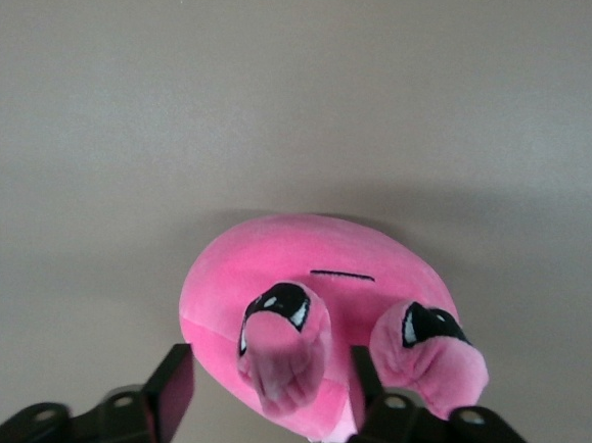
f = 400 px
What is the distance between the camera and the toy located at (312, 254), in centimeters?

21.5 centimeters.

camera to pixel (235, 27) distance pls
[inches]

12.2 inches.

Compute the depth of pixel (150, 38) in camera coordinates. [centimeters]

31.2 centimeters.

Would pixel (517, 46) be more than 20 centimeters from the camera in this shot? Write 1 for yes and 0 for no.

1

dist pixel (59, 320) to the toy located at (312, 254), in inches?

10.4 inches.

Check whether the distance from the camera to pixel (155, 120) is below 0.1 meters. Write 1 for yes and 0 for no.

0

